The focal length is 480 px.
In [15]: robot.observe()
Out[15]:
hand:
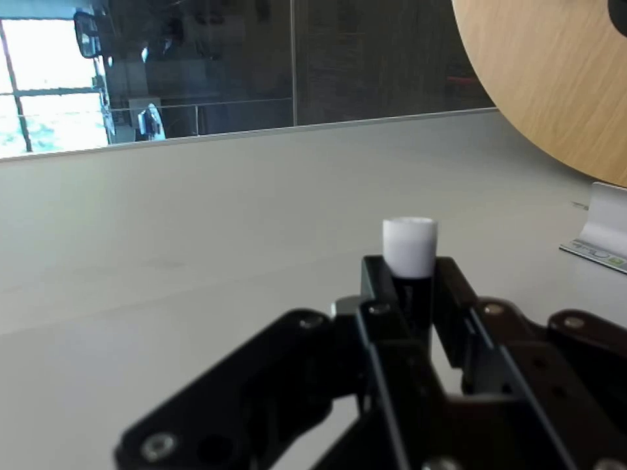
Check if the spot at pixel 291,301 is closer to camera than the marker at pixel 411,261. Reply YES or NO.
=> NO
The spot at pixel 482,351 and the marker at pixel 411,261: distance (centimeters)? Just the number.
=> 4.4
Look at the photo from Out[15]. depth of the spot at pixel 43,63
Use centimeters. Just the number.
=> 122.4
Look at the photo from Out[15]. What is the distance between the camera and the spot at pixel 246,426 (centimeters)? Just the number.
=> 9.1
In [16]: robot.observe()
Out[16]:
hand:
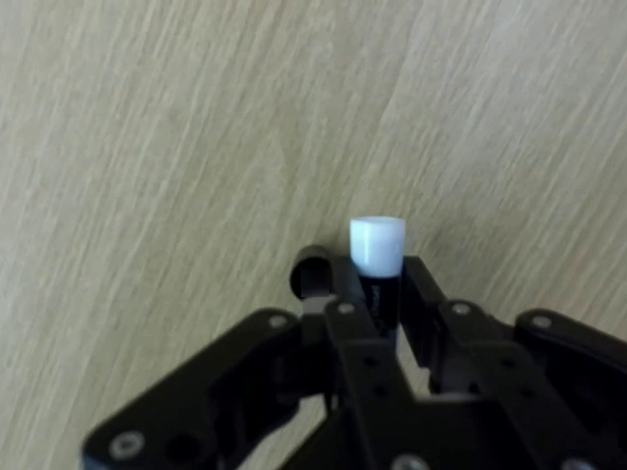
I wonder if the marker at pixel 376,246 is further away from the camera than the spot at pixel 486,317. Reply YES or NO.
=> YES
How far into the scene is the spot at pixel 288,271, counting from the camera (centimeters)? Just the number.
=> 19.9
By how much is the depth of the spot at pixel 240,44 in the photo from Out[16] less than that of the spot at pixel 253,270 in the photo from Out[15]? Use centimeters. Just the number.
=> 24.7
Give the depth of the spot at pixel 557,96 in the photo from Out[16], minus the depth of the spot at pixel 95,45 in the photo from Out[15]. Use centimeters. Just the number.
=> -111.9
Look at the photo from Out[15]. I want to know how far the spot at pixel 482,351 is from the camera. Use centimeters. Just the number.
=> 11.9
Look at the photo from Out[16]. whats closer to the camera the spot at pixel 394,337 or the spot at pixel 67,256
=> spot at pixel 394,337
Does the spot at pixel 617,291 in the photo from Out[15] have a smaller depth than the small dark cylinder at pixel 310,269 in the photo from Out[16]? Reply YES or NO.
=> NO
